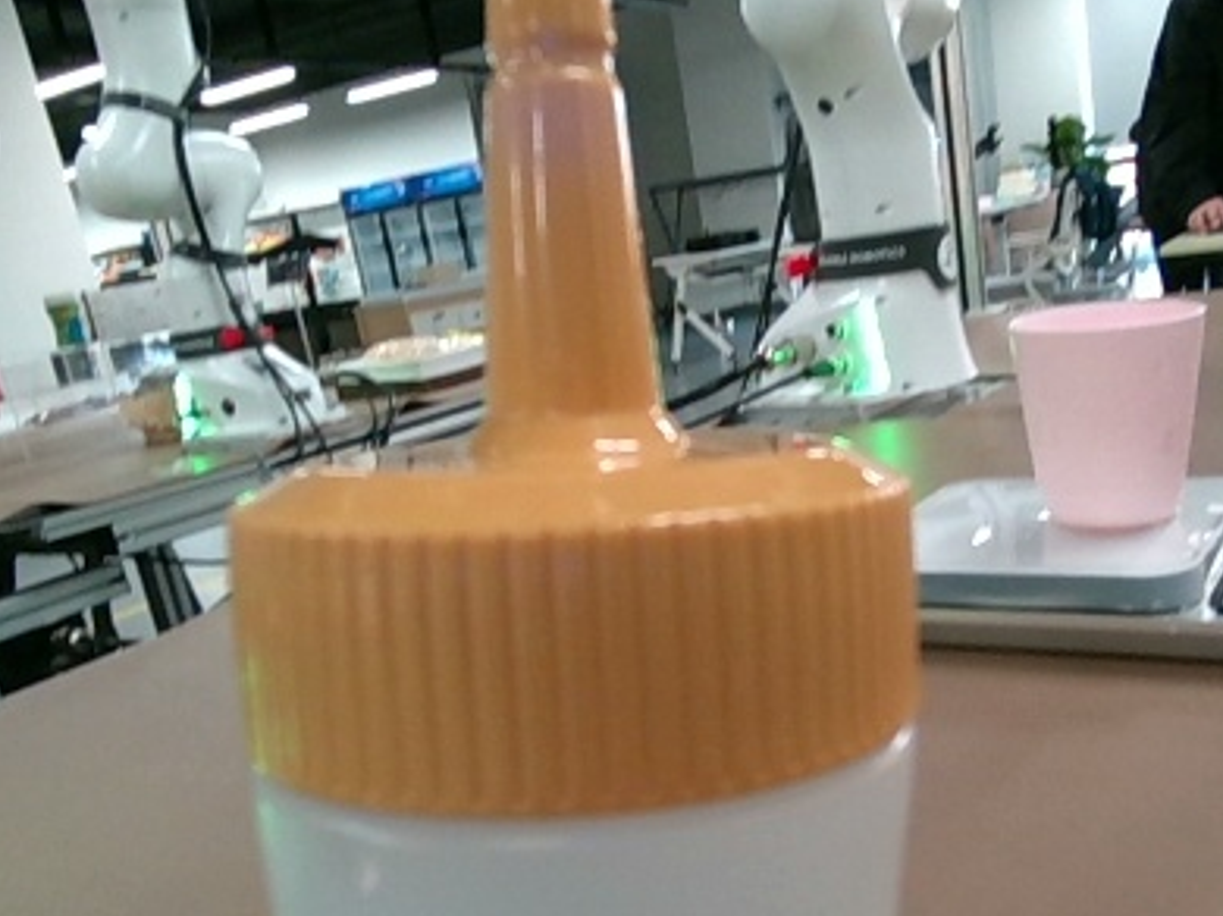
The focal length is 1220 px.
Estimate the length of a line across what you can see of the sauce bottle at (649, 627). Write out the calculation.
Actual size ≈ 4.7 cm
Edge pixels: (237, 645), (917, 617)
Size in the image = √((917 − 237)² + (645 − 617)²) = 681 px
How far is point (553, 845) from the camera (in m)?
0.073
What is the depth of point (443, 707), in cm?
7.1
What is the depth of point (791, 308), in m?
1.096
